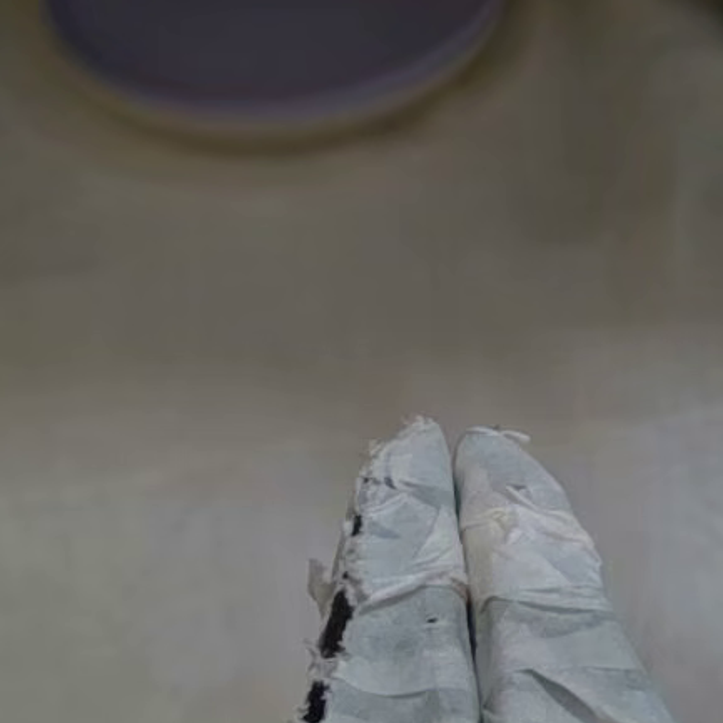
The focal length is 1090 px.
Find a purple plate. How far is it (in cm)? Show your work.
Pixel: (244, 19)
Endpoints: (50, 21), (495, 21)
Size in pixels = 495 - 50 = 445 px
Physical size: about 17.0 cm
Depth = focal length * physical size / size in pixels = 1090 * 17.0 / 445 = 41.6 cm
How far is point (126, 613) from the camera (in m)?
0.403
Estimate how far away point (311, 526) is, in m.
0.399
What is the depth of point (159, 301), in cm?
39.6
